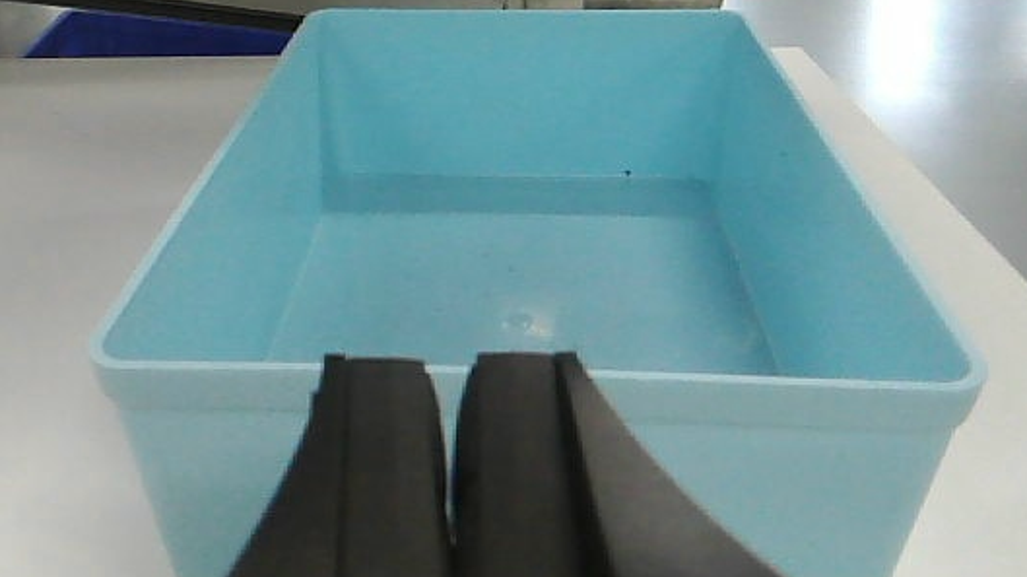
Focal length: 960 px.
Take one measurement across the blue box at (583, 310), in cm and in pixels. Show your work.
Actual size ~ 23.8 cm
Edge pixels: (120, 298), (945, 320)
Size in pixels = sqrt((945 - 120)**2 + (320 - 298)**2) = 825 px
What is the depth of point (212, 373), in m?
0.26
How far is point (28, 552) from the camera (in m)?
0.33
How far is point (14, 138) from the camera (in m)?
0.63
